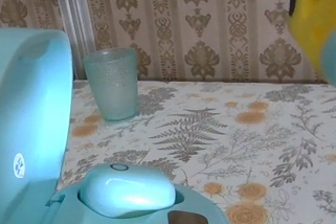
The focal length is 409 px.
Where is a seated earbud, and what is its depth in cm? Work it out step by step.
Position in the image: (125, 188)
Endpoints: (79, 190), (175, 190)
Size in pixels = 175 - 79 = 96 px
Actual size ≈ 2.1 cm
Depth = focal length · actual size / size in pixels = 409 · 2.1 / 96 = 8.9 cm
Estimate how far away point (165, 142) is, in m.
0.53
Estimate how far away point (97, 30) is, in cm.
84.4
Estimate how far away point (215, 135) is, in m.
0.53
